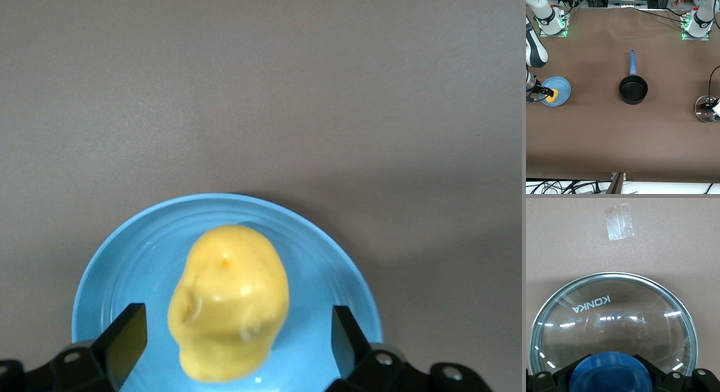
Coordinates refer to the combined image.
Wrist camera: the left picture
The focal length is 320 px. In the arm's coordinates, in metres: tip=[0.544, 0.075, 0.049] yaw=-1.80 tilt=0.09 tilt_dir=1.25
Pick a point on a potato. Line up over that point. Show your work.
Potato: pixel (230, 303)
Spot straight below the gripper: (242, 311)
Offset right in the image ≈ -0.006 m
Offset up in the image ≈ 0.005 m
Image right, in the arm's axes = (cos(yaw), sin(yaw)) = (cos(-1.80), sin(-1.80)) = (-0.227, -0.974)
Image up, in the arm's axes = (-sin(yaw), cos(yaw)) = (0.974, -0.227)
Move = offset right · image right + offset up · image up = -0.006 · (-0.227, -0.974) + 0.005 · (0.974, -0.227) = (0.006, 0.005) m
New position = tip + move = (0.544, 0.075) + (0.006, 0.005) = (0.550, 0.080) m
Distance to move = √(0.006² + 0.005²) = 0.008 m
Lined up to begin with (within 0.02 m)? 0.008 < 0.02, so yes
